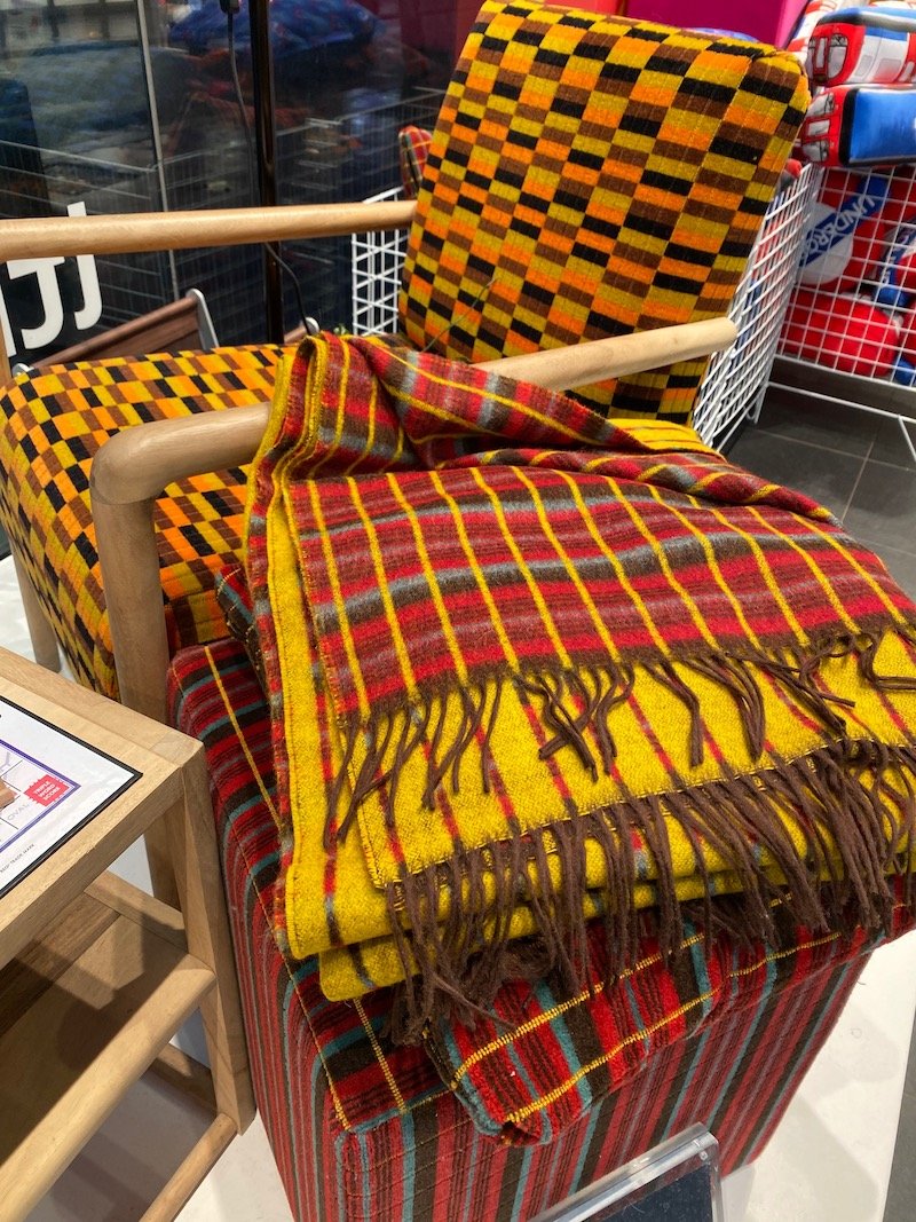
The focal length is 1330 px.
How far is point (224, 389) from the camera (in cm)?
150.1
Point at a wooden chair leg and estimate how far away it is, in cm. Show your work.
Location: (36, 619)
Endpoints: (10, 541), (53, 670)
Size in pixels = √((53 − 10)² + (670 − 541)²) = 136 px
Real size ≈ 17.1 cm
Depth = focal length × real size / size in pixels = 1330 × 17.1 / 136 = 167.2 cm
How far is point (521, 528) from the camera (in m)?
1.167
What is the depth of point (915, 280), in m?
2.232
